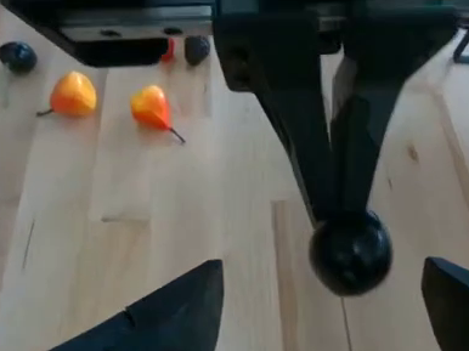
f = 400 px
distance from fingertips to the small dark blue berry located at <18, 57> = 33 cm.
